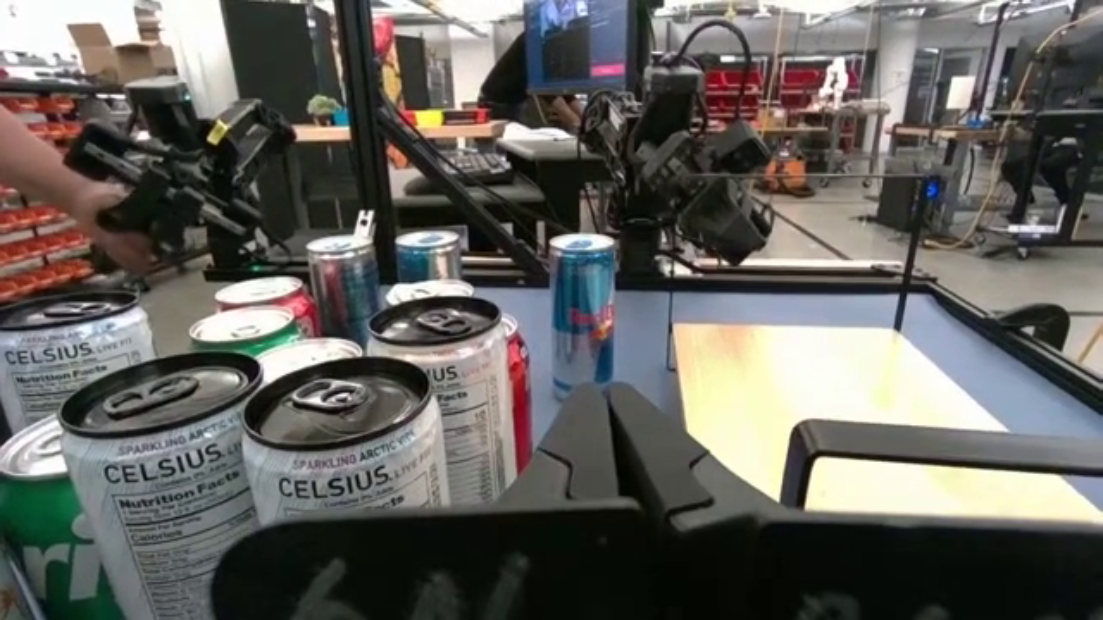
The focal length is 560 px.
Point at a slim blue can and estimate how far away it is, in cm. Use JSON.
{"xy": [583, 310], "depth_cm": 45.0}
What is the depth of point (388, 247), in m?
0.799
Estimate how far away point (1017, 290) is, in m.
3.325
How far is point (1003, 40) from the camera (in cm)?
444.4
